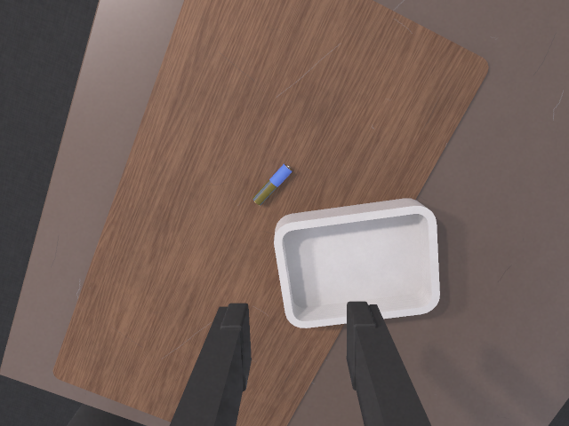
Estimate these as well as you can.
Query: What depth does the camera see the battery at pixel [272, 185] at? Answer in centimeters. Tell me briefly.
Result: It's 35 cm away.
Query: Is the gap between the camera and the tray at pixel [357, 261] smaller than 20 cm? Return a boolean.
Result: false
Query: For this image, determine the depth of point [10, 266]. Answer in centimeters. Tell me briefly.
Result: About 135 cm from the camera.
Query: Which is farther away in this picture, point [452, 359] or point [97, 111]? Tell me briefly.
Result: The more distant is point [452, 359].
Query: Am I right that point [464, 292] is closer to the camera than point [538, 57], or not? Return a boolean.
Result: false
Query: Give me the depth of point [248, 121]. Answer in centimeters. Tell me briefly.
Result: I'd estimate 35 cm.
